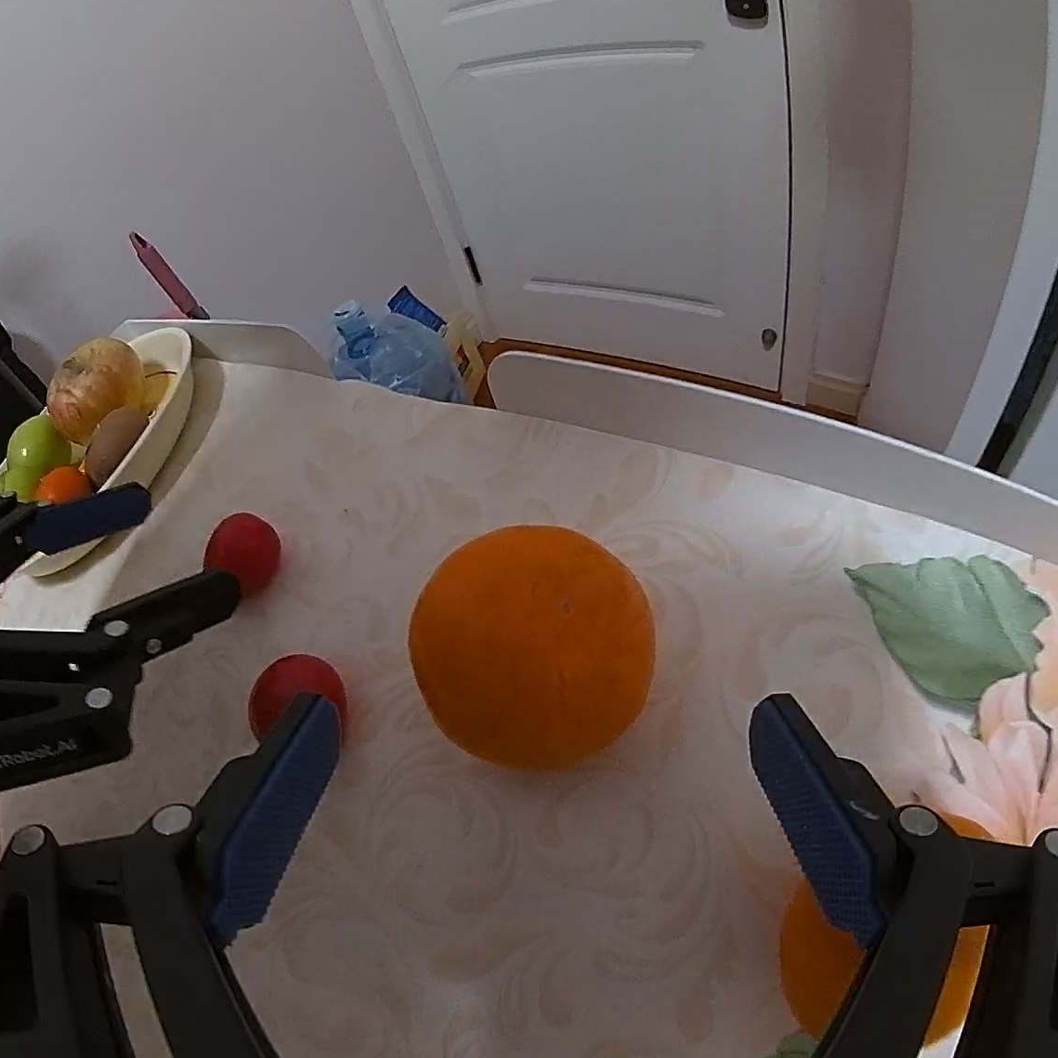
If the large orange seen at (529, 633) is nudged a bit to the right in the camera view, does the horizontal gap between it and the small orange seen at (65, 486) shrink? no
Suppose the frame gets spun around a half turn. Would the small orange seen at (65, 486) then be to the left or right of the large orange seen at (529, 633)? right
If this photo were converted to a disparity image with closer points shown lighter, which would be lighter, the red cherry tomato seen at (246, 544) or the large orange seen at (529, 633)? the large orange
